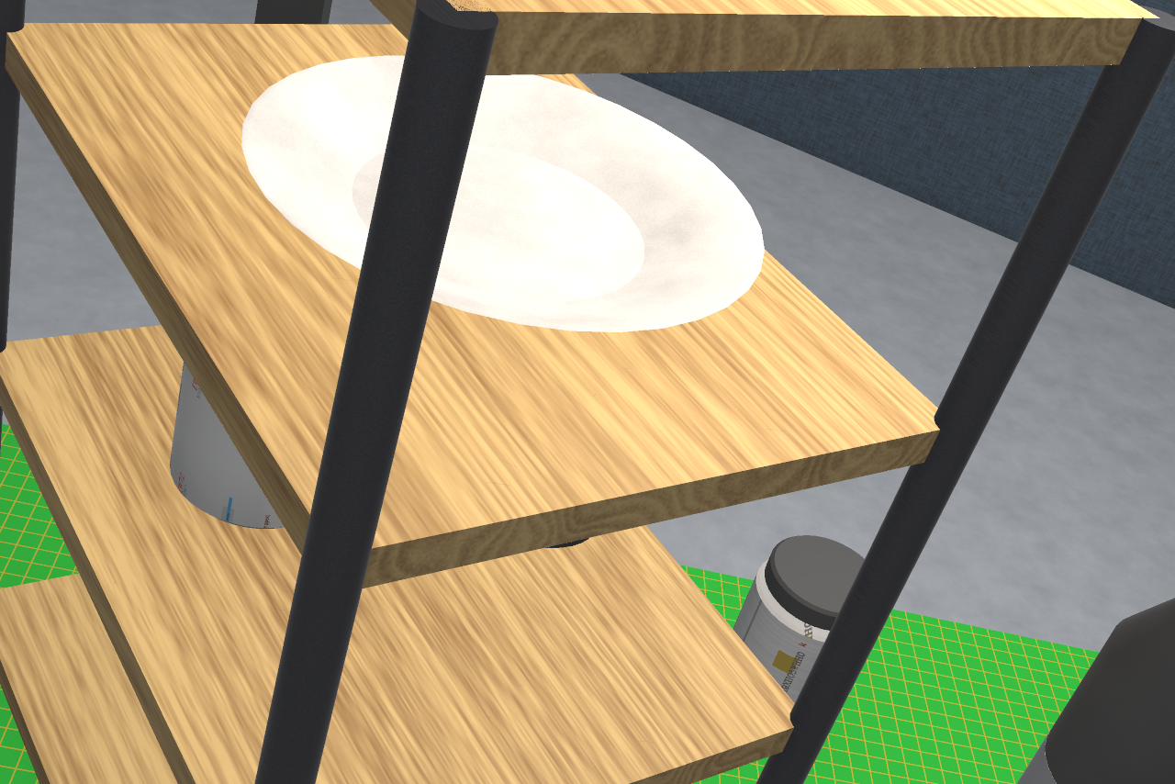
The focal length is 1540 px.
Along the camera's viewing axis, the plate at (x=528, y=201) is 670 millimetres out.
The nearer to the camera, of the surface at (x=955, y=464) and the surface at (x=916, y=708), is the surface at (x=955, y=464).
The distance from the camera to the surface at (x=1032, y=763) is 818 millimetres.
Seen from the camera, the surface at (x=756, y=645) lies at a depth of 934 millimetres.
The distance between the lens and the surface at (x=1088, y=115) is 538 millimetres.
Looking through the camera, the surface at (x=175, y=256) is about 572 millimetres away.
